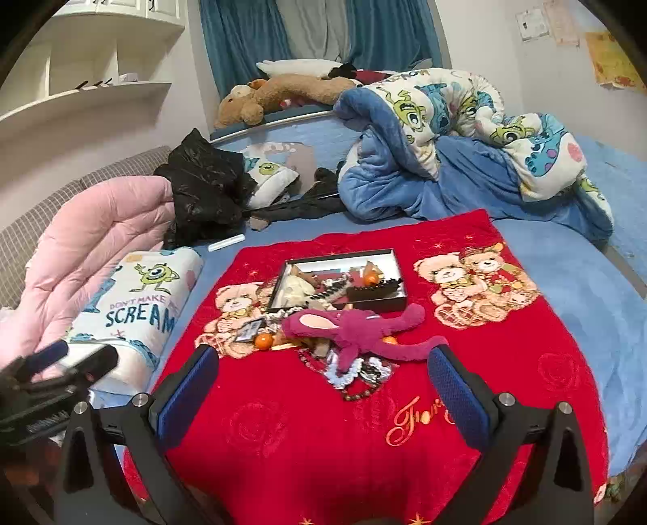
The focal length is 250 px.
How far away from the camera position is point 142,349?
0.451 metres

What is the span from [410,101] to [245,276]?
86.6cm

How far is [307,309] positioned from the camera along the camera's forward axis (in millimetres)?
442

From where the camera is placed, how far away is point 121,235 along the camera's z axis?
0.783 meters

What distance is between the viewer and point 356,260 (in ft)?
2.259

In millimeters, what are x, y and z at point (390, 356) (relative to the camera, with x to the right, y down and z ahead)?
(114, 140, 394)

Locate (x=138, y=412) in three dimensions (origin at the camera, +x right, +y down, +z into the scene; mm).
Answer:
(-63, 47, 57)

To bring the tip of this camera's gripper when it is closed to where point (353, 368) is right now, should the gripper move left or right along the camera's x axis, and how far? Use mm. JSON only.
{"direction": "right", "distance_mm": 49}

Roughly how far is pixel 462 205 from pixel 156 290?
42.23 inches

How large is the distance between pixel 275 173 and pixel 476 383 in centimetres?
134.8

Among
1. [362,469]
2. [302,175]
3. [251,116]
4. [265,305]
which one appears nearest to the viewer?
[362,469]

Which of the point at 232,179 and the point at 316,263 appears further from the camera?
the point at 232,179

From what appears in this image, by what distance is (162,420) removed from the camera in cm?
5.9

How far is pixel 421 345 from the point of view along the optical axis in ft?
1.279

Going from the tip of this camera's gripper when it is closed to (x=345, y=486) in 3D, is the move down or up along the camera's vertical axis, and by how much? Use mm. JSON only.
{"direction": "down", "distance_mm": 255}

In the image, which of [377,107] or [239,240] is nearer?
[377,107]

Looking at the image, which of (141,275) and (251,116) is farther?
(251,116)

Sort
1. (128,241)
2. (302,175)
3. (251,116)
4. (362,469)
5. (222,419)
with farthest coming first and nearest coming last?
(302,175) → (251,116) → (128,241) → (222,419) → (362,469)

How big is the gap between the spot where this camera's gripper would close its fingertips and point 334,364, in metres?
0.317

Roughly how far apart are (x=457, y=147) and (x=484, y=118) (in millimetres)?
240

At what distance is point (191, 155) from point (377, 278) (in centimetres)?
112.1

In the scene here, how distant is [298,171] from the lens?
135.3 centimetres

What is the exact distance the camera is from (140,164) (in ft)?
3.445

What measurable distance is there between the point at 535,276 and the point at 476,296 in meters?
0.217

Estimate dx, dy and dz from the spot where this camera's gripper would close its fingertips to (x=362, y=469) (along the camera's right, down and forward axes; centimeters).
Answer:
(5.5, 23.7, 13.7)

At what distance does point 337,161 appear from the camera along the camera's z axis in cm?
128.9

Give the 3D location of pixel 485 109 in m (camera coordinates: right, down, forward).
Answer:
(0.723, -0.738, 0.747)
